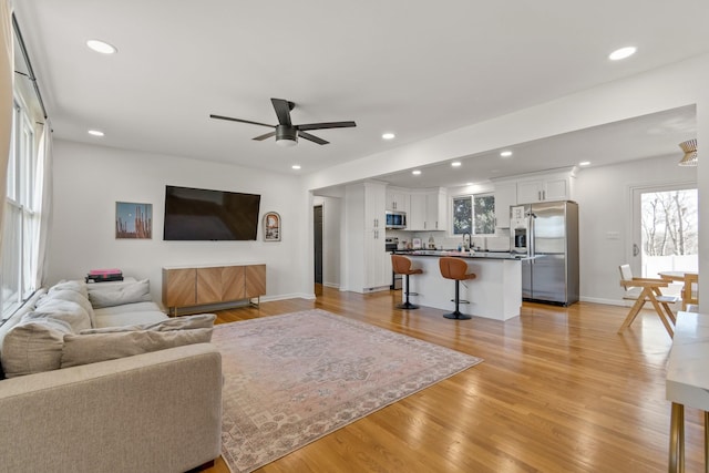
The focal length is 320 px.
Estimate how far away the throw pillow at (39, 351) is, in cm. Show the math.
Endpoints: (0, 350), (62, 349)
Physical size ≈ 28.4 cm
Size in the image = √((62 − 0)² + (350 − 349)²) = 62 px
Distance = focal length × physical size ÷ size in the image = 320 × 28.4 ÷ 62 = 146.6 cm
